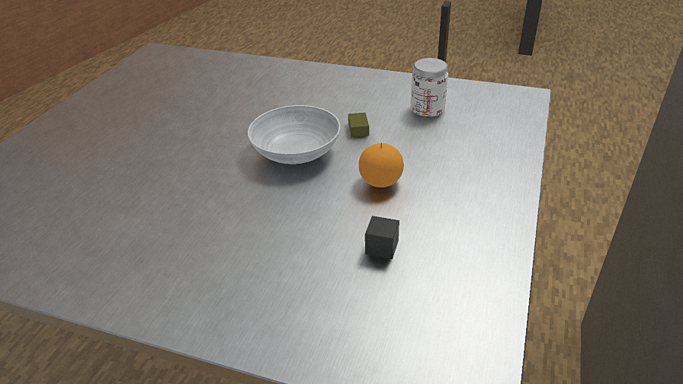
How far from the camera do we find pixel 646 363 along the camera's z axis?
3.261 ft

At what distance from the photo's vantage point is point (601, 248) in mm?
1950

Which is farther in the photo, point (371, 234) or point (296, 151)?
point (296, 151)

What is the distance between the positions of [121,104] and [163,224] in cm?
48.3

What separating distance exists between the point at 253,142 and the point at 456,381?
0.573 m

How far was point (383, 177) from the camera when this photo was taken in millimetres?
961

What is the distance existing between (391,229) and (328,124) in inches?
13.88

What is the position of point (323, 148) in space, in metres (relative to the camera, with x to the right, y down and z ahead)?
(-0.033, -0.080, 1.026)

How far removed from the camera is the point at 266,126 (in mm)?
1128

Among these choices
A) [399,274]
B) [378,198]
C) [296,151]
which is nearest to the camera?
[399,274]

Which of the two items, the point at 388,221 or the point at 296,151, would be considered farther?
the point at 296,151

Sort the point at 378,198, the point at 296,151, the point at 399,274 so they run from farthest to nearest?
1. the point at 296,151
2. the point at 378,198
3. the point at 399,274

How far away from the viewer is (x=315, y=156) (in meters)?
1.031

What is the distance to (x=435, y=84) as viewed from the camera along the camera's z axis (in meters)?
1.140

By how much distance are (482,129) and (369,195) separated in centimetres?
32.1

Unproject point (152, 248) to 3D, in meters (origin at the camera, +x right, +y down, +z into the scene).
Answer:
(-0.308, 0.093, 0.898)

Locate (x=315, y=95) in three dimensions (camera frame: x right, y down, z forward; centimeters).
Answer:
(-6.0, -22.6, 128.9)

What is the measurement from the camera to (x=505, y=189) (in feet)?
3.236

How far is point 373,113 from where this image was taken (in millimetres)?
1215

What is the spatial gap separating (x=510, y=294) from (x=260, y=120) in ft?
1.959

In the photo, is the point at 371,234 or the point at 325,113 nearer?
the point at 371,234

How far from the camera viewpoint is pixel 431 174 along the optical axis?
1030mm

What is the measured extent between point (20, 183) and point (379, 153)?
27.14 inches
